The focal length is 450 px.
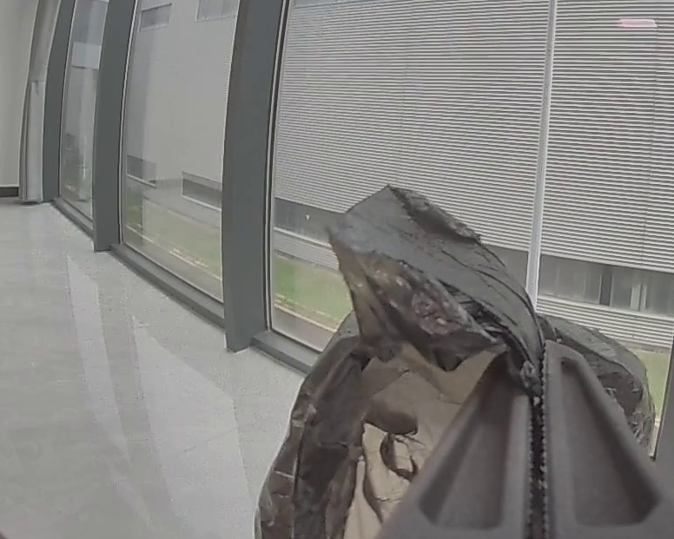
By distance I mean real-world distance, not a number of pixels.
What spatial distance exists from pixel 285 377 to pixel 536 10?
1.454 meters

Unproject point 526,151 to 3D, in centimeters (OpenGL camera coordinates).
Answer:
(45.1, 27.4, -100.7)

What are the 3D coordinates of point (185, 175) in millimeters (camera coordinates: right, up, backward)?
(-696, 381, -2113)

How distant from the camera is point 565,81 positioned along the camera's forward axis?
0.888 metres

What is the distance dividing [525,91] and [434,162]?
1.081ft

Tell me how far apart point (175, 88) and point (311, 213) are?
1042 mm

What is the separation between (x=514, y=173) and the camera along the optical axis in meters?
1.044

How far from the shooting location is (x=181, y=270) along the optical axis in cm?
230.9

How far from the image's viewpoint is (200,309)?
2.156 metres

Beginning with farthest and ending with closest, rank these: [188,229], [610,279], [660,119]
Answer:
[188,229], [610,279], [660,119]

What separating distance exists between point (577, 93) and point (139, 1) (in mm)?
2464

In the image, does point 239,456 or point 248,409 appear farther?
point 248,409

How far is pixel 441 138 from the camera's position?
1.172 meters

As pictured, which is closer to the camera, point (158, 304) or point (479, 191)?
point (479, 191)

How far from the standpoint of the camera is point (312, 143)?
1.530m

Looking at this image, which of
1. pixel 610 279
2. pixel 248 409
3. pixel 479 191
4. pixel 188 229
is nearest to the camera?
pixel 610 279

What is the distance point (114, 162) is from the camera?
2640 mm

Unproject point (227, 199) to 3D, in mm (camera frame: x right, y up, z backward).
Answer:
(-392, 231, -1685)

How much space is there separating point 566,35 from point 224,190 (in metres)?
1.274

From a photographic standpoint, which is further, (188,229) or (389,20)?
(188,229)

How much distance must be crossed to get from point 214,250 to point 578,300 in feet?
4.938

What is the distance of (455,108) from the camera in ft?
3.669

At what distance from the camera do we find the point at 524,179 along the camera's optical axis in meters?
1.030
